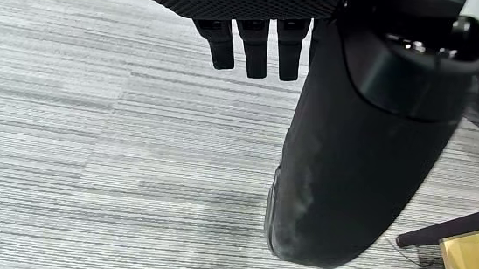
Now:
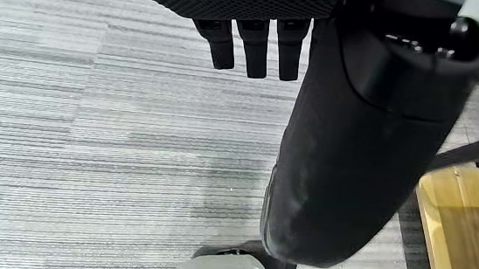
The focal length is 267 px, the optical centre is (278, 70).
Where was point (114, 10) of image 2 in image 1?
[137, 59]
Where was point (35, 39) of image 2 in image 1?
[59, 84]
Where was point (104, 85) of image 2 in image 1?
[120, 130]
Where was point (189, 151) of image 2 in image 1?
[198, 203]
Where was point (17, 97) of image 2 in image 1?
[33, 140]
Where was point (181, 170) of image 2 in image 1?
[188, 224]
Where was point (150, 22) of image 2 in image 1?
[171, 70]
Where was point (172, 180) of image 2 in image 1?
[178, 235]
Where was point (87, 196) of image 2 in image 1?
[90, 250]
